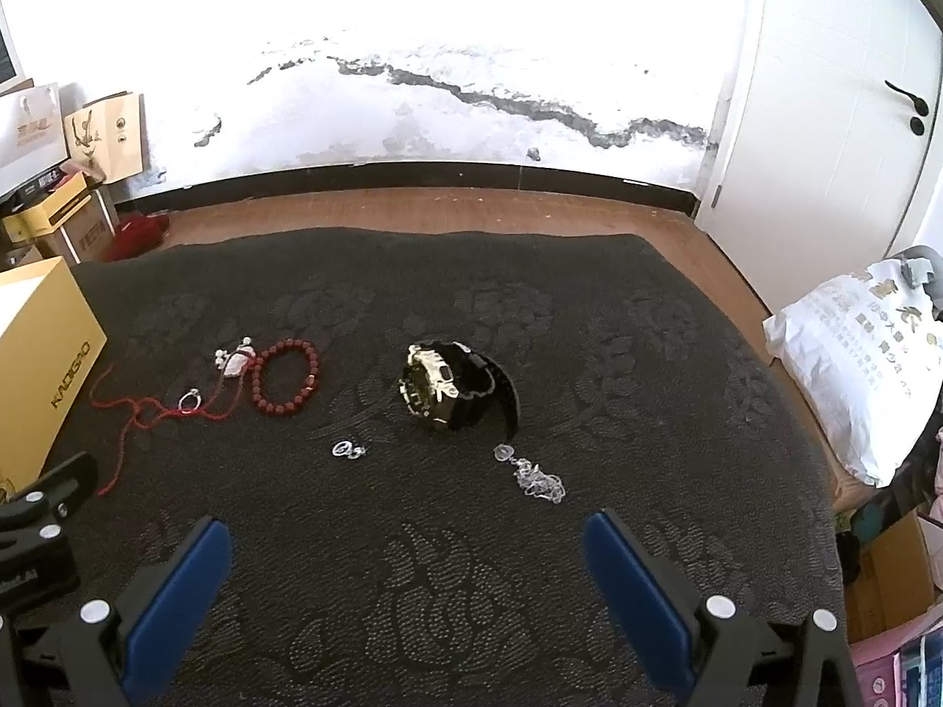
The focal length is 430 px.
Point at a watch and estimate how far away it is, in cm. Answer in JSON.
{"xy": [448, 386], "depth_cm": 26.4}
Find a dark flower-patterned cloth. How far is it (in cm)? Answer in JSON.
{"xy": [408, 662], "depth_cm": 19.7}
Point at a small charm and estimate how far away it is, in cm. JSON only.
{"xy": [342, 449], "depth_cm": 28.0}
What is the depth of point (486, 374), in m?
0.288
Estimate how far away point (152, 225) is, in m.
1.276
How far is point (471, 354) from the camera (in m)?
0.297
